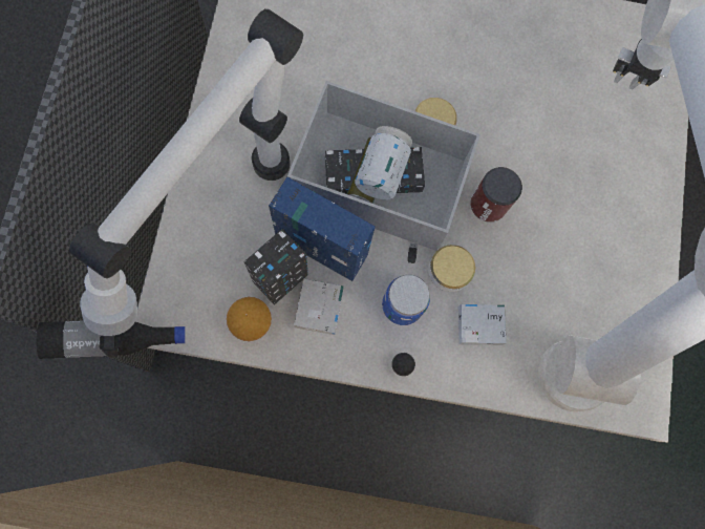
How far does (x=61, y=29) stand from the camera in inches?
88.83

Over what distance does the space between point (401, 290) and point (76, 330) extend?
0.544 metres

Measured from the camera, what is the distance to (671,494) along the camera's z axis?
6.526ft

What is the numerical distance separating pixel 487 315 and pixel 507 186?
23.9 centimetres

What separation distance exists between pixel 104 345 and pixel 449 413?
3.918 ft

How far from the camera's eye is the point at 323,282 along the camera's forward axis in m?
1.269

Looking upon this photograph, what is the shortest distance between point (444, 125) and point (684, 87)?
17.38 inches

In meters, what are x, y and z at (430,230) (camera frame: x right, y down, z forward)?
(0.140, -0.061, 1.224)

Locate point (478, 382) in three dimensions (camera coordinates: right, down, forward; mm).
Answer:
(233, 218, 1265)

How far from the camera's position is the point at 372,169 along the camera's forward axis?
1.220 m

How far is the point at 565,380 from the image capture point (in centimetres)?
114.5

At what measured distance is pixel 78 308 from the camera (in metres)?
1.381

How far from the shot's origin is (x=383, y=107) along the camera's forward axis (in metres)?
1.276

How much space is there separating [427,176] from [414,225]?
0.551ft

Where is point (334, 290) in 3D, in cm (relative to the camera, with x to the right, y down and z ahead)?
(-3.3, 4.7, 126.6)

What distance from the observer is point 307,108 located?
138.1 cm

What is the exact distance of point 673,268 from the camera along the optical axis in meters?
1.335
